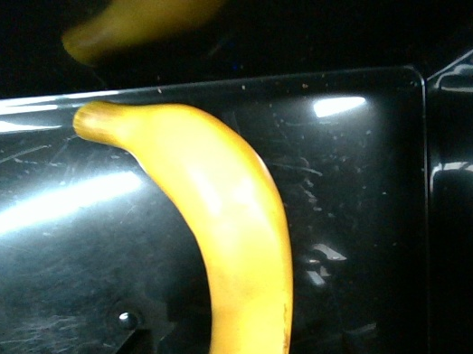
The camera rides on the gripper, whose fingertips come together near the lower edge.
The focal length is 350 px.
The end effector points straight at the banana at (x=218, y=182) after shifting 1 cm left and 8 cm up.
